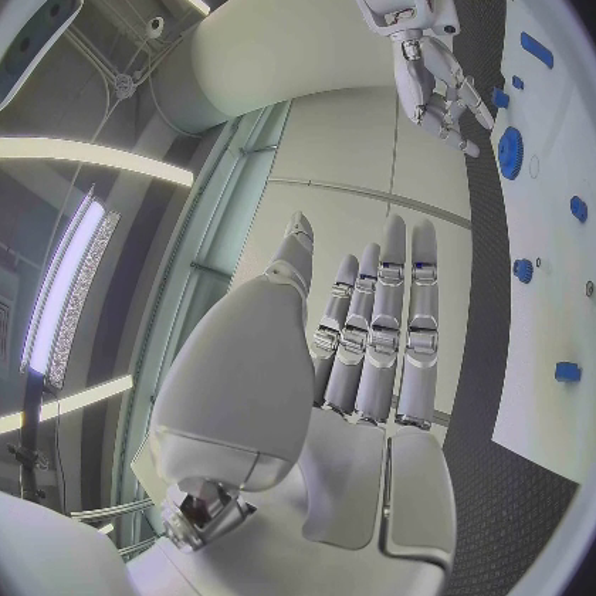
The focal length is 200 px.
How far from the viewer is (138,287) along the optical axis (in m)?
1.51

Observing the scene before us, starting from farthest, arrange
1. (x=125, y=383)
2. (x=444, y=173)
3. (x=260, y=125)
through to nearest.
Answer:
(x=260, y=125), (x=125, y=383), (x=444, y=173)

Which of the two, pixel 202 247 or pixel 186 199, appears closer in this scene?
pixel 186 199

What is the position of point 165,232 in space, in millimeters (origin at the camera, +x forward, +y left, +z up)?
(1507, 1241, 500)

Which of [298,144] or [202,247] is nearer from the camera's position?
[298,144]

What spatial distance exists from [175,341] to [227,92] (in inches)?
77.98

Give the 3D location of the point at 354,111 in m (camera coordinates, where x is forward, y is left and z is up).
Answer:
(1.126, -0.426, 1.081)

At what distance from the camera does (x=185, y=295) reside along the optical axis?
1.81 meters

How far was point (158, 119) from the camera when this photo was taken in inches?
49.25

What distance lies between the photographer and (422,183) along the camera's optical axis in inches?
36.29

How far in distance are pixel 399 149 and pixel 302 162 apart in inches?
25.31

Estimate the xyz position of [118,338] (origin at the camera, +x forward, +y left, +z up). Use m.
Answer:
(1.418, 1.811, -0.338)

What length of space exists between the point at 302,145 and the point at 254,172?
71.3cm

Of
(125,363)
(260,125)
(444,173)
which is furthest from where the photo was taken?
(260,125)

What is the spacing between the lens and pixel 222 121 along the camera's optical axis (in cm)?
138.8

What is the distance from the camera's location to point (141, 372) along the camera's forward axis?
5.044 ft

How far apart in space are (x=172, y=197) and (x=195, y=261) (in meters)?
0.59

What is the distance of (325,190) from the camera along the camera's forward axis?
1.12 metres

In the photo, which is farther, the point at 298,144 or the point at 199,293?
the point at 199,293

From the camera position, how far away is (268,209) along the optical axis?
1237mm

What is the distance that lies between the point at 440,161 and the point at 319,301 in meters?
1.04

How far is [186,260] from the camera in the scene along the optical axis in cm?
173.7

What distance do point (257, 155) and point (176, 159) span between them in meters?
0.85
